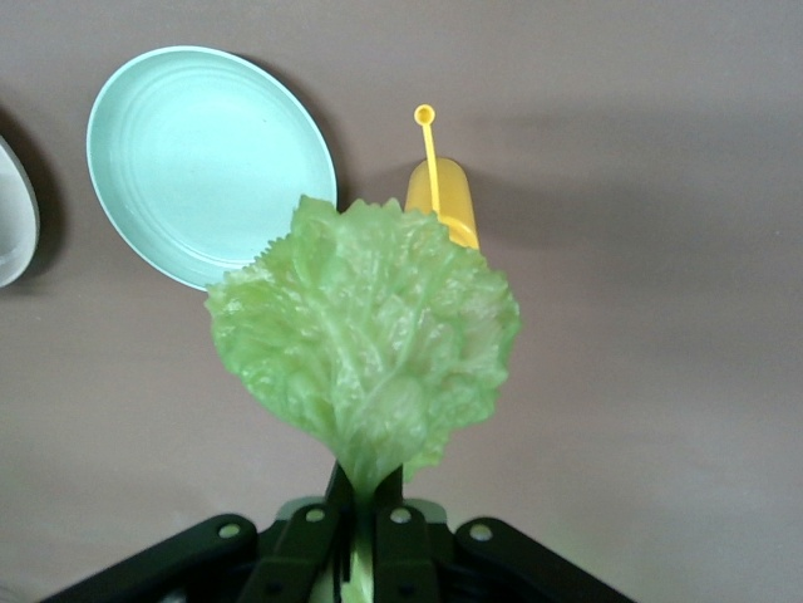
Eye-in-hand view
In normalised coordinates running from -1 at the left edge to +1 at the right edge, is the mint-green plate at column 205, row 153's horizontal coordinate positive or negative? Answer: negative
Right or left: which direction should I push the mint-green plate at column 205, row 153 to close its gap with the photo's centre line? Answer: right
